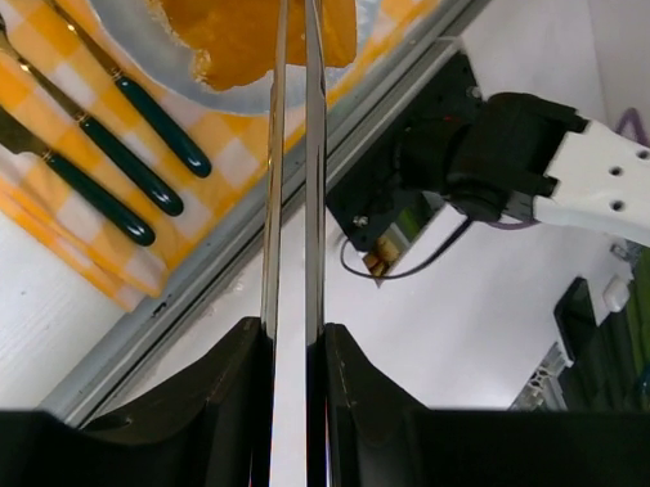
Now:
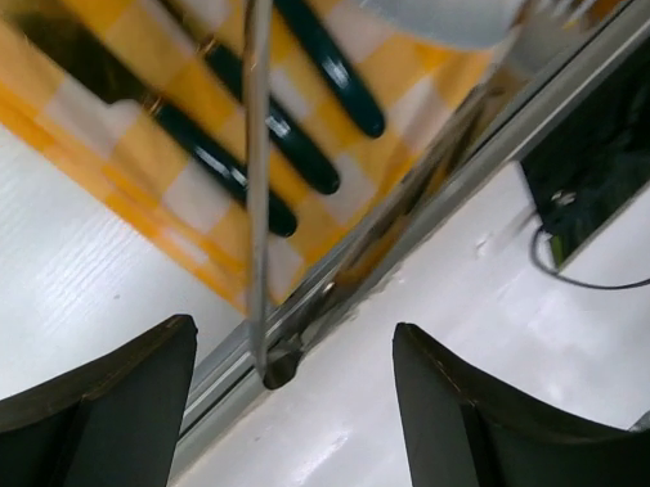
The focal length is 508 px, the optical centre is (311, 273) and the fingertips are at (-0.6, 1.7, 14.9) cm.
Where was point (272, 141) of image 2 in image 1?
[130, 179]
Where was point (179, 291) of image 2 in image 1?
[72, 289]
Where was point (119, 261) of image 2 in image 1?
[24, 265]
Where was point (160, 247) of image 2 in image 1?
[55, 252]
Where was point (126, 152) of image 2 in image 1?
[29, 184]
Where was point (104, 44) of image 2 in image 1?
[13, 116]
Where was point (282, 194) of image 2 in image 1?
[141, 215]
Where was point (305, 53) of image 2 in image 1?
[149, 124]
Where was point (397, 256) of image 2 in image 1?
[240, 265]
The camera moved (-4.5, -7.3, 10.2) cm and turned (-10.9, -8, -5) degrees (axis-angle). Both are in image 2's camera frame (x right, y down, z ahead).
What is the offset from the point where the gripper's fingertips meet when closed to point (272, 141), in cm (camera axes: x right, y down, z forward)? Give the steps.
Same point in image 1: (130, 179)
Lens distortion: small
With the camera's turn undone = (130, 179) rotated by (10.9, 8, 5) degrees = (212, 67)
Disparity in y = 67 - 141 = -74 px
Pixels from centre = 67 - 273 = -206 px
Depth = (focal length * move down - pixels from centre * move ahead) / disparity = (508 * (-7.3) - (-206) * 10.2) / (-74) = (-3708.4 - (-2101.2)) / (-74) = -1607.2 / (-74) = 21.7 cm
Right of the camera = (x - centre x) * depth / focal length = (272 - 311) * 21.7 / 508 = -1.7 cm
Down from the camera = (y - centre y) * depth / focal length = (141 - 273) * 21.7 / 508 = -5.6 cm
Offset = (right, down, depth) - fingertips = (-1.7, -5.6, 21.7) - (-0.6, 1.7, 14.9) = (-1.1, -7.3, 6.8) cm
Would the fingertips close on that exact spot? no
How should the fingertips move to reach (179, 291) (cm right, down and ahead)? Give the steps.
Same point in image 1: (72, 289)
Lens distortion: small
With the camera's turn undone = (72, 289) rotated by (10.9, 8, 5) degrees = (155, 176)
Disparity in y = 176 - 291 = -115 px
Pixels from centre = 176 - 273 = -97 px
Depth = (focal length * move down - pixels from centre * move ahead) / disparity = (508 * (-7.3) - (-97) * 10.2) / (-115) = (-3708.4 - (-989.4)) / (-115) = -2719 / (-115) = 23.6 cm
Right of the camera = (x - centre x) * depth / focal length = (179 - 311) * 23.6 / 508 = -6.1 cm
Down from the camera = (y - centre y) * depth / focal length = (291 - 273) * 23.6 / 508 = 0.8 cm
Offset = (right, down, depth) - fingertips = (-6.1, 0.8, 23.6) - (-0.6, 1.7, 14.9) = (-5.5, -0.9, 8.7) cm
Would the fingertips close on that exact spot? no
